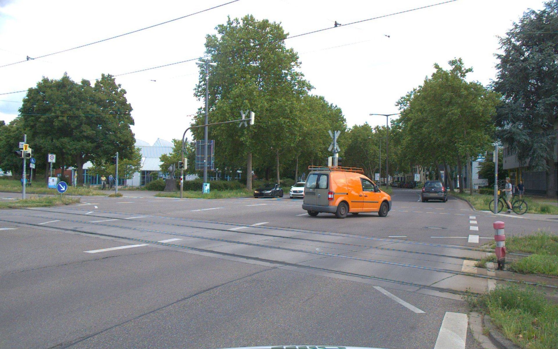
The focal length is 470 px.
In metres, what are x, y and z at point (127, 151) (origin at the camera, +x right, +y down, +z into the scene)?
(-18.92, -2.30, 56.77)

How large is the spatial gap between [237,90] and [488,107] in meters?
22.7

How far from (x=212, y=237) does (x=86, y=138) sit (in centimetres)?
4361

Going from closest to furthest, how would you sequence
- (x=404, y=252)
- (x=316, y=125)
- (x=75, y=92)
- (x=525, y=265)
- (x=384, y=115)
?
1. (x=525, y=265)
2. (x=404, y=252)
3. (x=75, y=92)
4. (x=316, y=125)
5. (x=384, y=115)

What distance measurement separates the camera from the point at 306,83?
168 feet

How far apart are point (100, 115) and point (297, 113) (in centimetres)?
2198

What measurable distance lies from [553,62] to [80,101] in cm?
4814

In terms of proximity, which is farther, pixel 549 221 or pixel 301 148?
pixel 301 148

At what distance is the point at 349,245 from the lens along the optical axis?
1128cm

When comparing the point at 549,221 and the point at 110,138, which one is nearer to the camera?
the point at 549,221

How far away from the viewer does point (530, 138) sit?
43709 millimetres

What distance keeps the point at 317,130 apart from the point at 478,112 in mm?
24776

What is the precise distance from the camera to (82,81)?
2062 inches

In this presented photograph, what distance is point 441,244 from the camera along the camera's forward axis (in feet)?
38.3

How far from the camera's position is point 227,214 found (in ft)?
63.2

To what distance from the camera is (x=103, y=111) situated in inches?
2179

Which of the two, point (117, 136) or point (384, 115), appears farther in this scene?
point (384, 115)

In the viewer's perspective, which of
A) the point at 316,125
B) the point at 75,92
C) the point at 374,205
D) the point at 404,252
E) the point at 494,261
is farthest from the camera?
the point at 316,125

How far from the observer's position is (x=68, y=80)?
5225 centimetres

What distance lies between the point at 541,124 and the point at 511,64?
23.7ft

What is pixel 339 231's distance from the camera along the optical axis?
14.2 m

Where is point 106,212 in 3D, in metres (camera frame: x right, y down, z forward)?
(-7.61, 1.68, 20.19)

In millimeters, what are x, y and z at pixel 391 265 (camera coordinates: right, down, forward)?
(1973, 1632, 8575)
